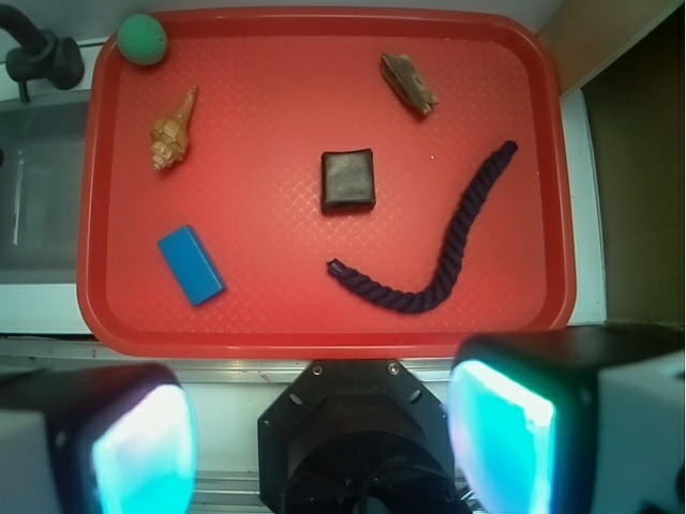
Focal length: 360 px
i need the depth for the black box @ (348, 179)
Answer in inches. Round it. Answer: 11 inches
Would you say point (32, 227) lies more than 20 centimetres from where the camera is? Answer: Yes
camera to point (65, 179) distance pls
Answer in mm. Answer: 310 millimetres
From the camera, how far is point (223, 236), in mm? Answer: 302 millimetres
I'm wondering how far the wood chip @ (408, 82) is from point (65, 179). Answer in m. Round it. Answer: 0.32 metres
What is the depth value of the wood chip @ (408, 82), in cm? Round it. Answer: 30 centimetres
